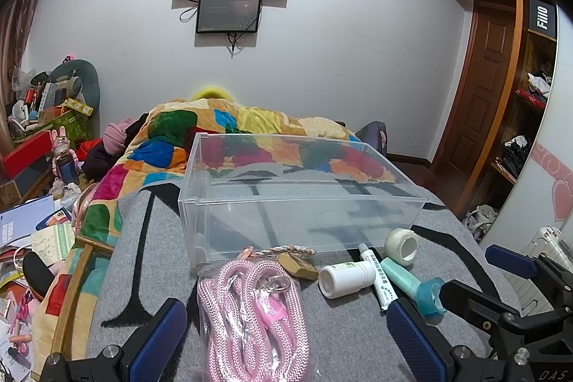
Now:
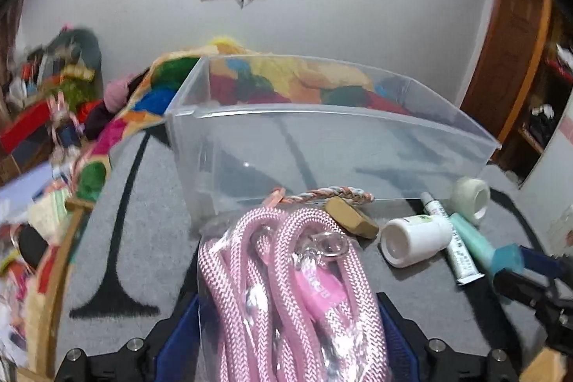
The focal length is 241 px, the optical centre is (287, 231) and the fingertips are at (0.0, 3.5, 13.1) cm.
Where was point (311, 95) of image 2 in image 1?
[292, 150]
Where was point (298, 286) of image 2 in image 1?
[257, 308]
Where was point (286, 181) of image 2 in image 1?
[256, 239]
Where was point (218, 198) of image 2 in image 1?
[209, 252]
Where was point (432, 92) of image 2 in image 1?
[382, 157]
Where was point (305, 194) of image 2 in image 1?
[265, 251]
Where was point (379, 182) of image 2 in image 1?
[327, 237]
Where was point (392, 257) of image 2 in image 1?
[325, 291]
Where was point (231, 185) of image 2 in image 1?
[218, 243]
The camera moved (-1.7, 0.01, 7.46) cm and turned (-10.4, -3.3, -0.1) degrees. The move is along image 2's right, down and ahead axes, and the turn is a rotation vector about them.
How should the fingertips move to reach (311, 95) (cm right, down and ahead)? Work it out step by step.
Match in image 1: (292, 150)
Lens distortion: too large to triangulate
Depth ~ 24.0 cm
Right of the camera ~ 2.8 cm
Down from the camera ~ -15.5 cm
Offset = (right, down, depth) - fingertips = (2.8, -15.5, 24.0) - (0.0, 3.5, 13.1) = (2.8, -19.0, 10.9) cm
If I closed now, would that point be between the fingertips? no
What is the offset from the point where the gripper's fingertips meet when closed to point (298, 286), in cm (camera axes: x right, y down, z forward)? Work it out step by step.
Match in image 1: (257, 308)
Lens distortion: too large to triangulate
Depth ~ 10.6 cm
Right of the camera = (x - centre x) * depth / focal length = (298 - 287) * 10.6 / 241 = 0.5 cm
Down from the camera = (y - centre y) * depth / focal length = (286 - 231) * 10.6 / 241 = 2.4 cm
Offset = (right, down, depth) - fingertips = (0.5, 2.4, 10.6) - (0.0, 3.5, 13.1) = (0.5, -1.1, -2.5) cm
If I closed now, would that point be between the fingertips? maybe
